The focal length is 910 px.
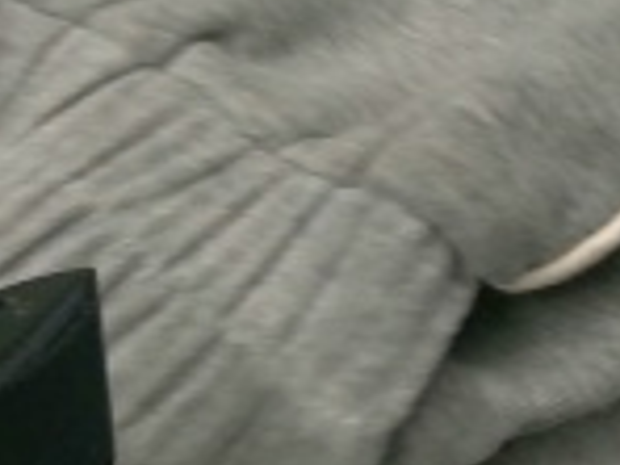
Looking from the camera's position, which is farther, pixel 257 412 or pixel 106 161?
pixel 106 161

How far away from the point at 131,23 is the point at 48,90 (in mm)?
16

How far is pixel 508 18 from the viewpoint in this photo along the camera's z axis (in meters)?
0.137

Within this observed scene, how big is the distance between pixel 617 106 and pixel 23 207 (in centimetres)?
8.0

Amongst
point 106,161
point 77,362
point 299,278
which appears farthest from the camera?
point 106,161

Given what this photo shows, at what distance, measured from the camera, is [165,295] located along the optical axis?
11.6 cm

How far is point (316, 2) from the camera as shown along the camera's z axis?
14.6cm

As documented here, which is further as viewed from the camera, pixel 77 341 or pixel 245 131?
pixel 245 131

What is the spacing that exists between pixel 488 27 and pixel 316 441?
0.072 meters

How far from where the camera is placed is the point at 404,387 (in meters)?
0.096

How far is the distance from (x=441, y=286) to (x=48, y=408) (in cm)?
4.1

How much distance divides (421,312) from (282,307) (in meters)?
0.018

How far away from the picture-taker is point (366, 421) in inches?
3.75

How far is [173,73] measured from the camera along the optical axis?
136 millimetres

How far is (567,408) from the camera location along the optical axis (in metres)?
0.102

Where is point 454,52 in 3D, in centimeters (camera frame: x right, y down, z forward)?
(2.2, -2.7, 13.5)

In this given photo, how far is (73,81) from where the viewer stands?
0.139 meters

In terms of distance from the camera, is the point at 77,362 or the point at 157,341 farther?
the point at 157,341

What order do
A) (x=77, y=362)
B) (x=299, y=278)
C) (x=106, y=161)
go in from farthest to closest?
(x=106, y=161)
(x=299, y=278)
(x=77, y=362)

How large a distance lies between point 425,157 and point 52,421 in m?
0.048

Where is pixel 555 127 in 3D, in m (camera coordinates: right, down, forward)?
(0.027, -0.012, 0.099)

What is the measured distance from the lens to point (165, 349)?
0.112 meters

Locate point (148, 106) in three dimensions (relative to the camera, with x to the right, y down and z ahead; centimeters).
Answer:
(-2.2, -1.8, 13.3)
